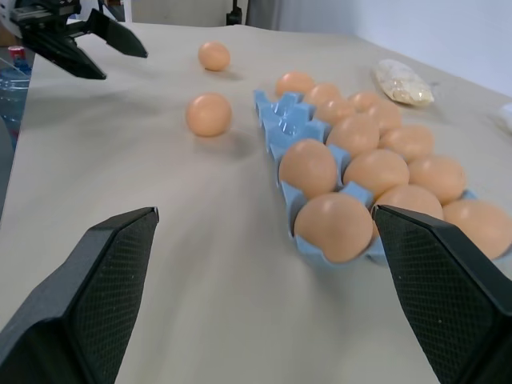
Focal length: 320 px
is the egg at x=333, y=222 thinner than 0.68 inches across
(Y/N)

N

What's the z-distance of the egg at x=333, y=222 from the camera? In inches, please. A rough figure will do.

approx. 7 inches

